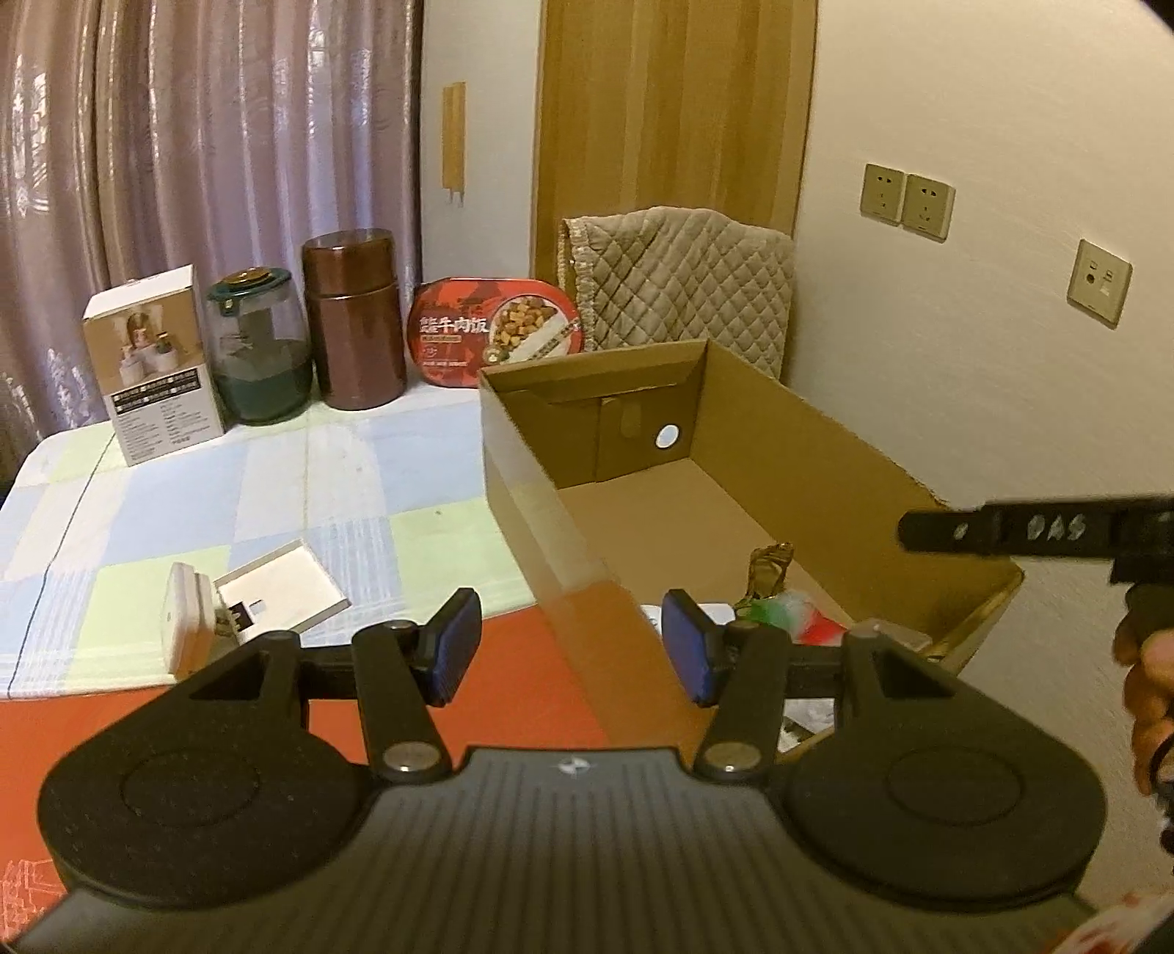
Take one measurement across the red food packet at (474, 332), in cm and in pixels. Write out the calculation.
Actual size ≈ 20.5 cm
Edge pixels: (407, 332), (581, 332)
Size in the image = 581 - 407 = 174 px
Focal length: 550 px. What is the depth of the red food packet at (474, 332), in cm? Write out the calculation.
Distance from the camera = focal length * actual size / size in the image = 550 * 20.5 / 174 = 64.8 cm
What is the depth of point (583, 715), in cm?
31.1
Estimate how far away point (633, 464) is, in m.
0.51
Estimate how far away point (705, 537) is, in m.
0.45
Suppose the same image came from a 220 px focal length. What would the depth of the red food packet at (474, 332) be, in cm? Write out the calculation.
Distance from the camera = focal length * actual size / size in the image = 220 * 20.5 / 174 = 25.9 cm
